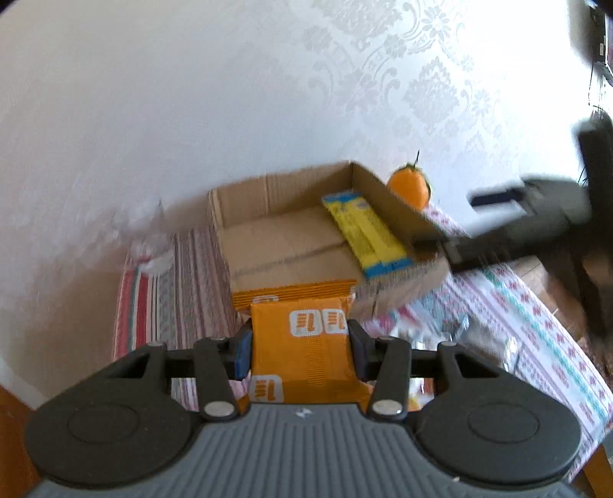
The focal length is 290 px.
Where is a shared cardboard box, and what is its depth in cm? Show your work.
Location: (284, 248)
Edges: (227, 264), (433, 224)
Apparent size = sqrt((433 - 227)^2 + (264 - 224)^2) = 210 px
True size ≈ 27.3 cm
Depth = focal length * true size / apparent size = 290 * 27.3 / 210 = 37.7 cm
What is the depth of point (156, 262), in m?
0.38
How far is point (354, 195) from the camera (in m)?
0.45
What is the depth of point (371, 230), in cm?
38.9
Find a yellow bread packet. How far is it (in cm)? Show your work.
Location: (301, 358)
Edges: (252, 350), (351, 353)
Apparent size = sqrt((351 - 252)^2 + (353 - 350)^2) = 99 px
True size ≈ 4.3 cm
Depth = focal length * true size / apparent size = 290 * 4.3 / 99 = 12.6 cm
